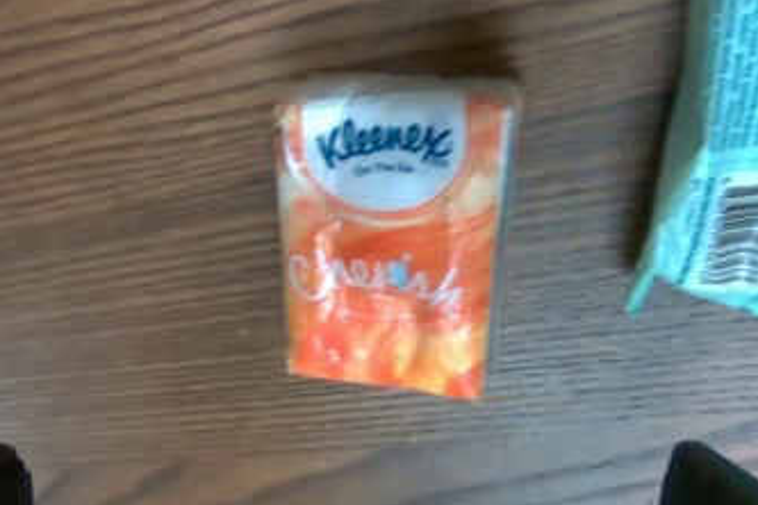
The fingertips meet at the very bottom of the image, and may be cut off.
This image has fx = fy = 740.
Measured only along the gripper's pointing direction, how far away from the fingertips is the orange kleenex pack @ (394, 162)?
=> about 76 millimetres
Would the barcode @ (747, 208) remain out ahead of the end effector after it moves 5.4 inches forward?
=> no
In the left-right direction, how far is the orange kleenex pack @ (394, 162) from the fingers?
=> 15 millimetres right
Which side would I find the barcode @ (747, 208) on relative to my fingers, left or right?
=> right
